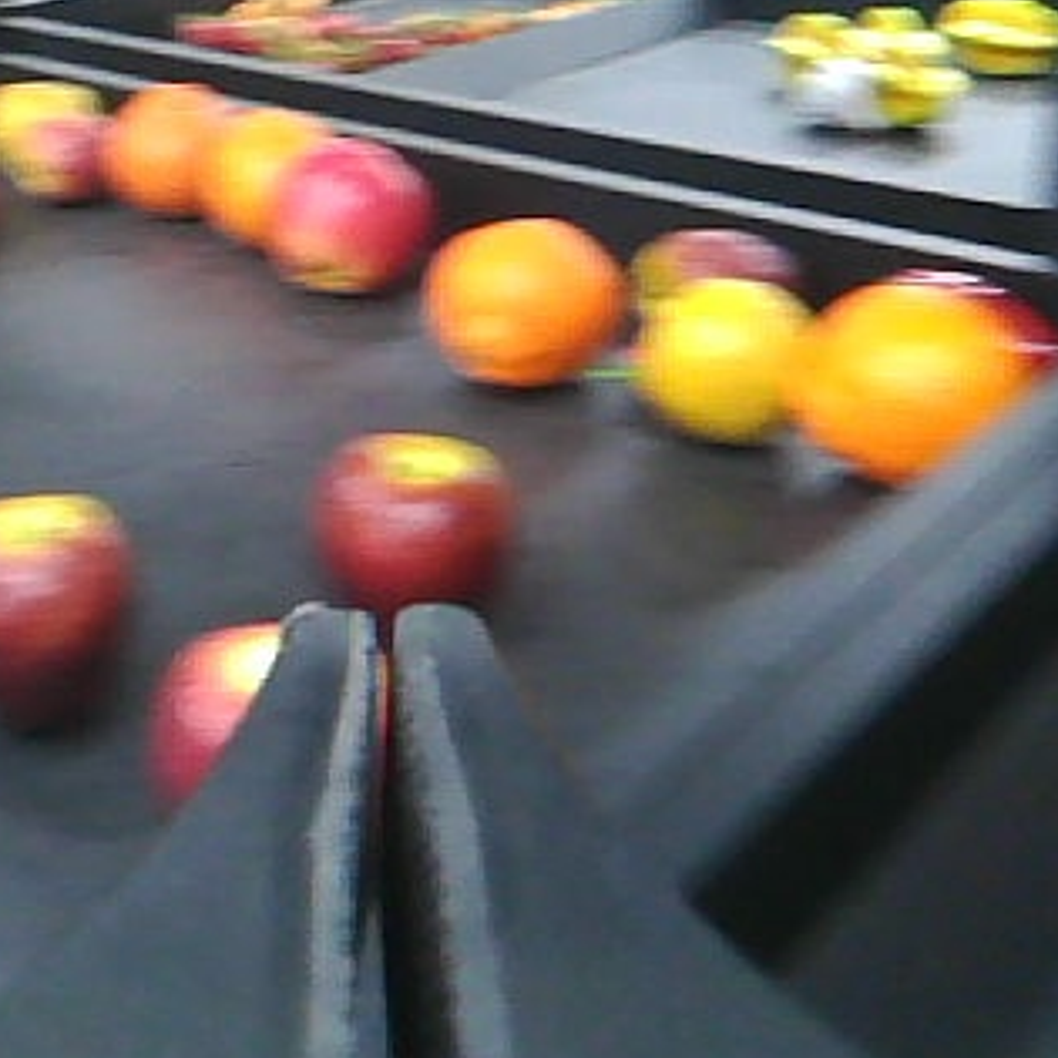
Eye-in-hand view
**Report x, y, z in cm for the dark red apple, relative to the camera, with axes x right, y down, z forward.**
-11.9, 8.6, 57.0

